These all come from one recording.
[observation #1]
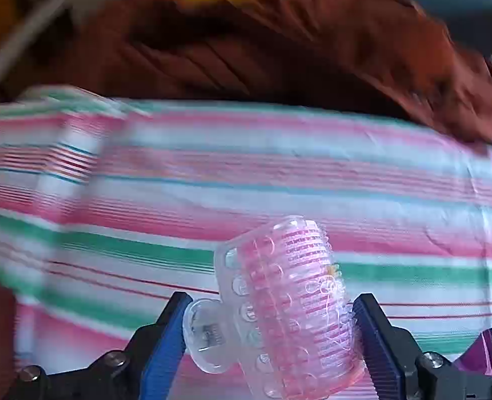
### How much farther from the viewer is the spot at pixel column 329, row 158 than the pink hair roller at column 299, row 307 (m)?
0.122 m.

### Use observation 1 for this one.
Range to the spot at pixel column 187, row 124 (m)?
0.245 m.

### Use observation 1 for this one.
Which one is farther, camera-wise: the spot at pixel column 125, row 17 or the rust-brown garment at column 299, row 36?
The spot at pixel column 125, row 17.

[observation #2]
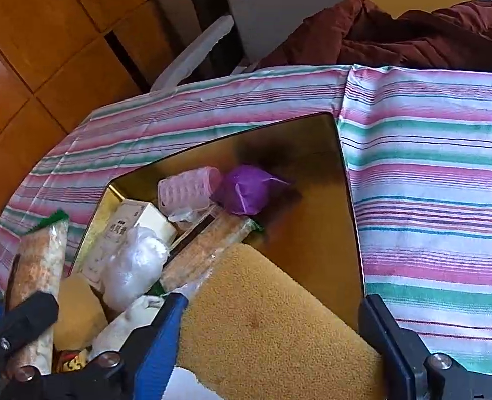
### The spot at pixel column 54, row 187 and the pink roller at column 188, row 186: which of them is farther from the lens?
The spot at pixel column 54, row 187.

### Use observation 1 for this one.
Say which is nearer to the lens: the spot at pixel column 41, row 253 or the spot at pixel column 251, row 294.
The spot at pixel column 251, row 294.

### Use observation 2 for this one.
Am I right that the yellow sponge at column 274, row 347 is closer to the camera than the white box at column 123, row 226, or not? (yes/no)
Yes.

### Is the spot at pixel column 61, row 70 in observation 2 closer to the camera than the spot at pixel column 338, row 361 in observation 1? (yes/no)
No.

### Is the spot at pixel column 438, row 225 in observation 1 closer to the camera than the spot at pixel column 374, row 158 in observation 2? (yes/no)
Yes.

